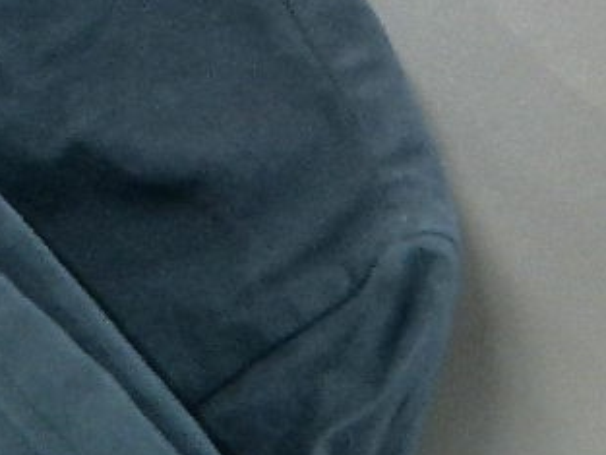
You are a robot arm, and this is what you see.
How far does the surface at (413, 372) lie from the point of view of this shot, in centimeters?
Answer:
Roughly 19.1 centimeters.
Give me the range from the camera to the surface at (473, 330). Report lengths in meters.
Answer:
Somewhere near 0.202 meters.
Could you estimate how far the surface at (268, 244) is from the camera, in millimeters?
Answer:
Depth: 212 millimeters.
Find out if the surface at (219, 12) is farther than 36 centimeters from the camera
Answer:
No.
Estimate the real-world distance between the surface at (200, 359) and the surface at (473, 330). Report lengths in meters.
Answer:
Best guess: 0.062 meters.
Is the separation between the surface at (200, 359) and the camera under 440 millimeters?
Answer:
Yes.
